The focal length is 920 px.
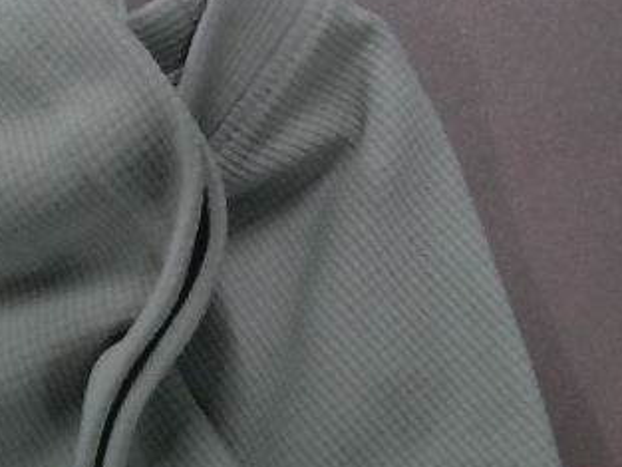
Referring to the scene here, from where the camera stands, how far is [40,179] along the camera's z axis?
0.177 meters

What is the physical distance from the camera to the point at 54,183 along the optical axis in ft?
0.577

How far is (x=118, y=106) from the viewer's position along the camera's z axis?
172mm

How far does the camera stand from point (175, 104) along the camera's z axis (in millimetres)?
169

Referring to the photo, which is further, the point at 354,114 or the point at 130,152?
the point at 354,114

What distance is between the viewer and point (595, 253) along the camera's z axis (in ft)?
0.615

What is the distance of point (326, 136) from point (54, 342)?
7.1 cm

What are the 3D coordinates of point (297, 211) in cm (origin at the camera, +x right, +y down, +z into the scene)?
(-0.3, -0.5, 19.5)

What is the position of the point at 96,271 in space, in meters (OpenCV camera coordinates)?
(-0.044, 0.008, 0.185)

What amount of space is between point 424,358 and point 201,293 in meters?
0.047

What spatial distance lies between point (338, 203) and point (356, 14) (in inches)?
1.54

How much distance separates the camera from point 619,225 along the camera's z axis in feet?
0.618

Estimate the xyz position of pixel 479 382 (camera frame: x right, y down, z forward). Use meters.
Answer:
(0.033, 0.029, 0.182)

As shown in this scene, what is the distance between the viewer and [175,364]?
18.7 centimetres

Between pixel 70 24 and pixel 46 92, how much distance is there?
0.047 feet

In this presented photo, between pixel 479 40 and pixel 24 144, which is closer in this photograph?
pixel 24 144

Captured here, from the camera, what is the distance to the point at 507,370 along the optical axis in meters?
0.181

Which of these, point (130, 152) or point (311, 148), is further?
point (311, 148)

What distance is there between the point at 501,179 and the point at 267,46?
0.056 m

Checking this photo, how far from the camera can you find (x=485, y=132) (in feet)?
0.644

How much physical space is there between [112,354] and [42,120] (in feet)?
0.161
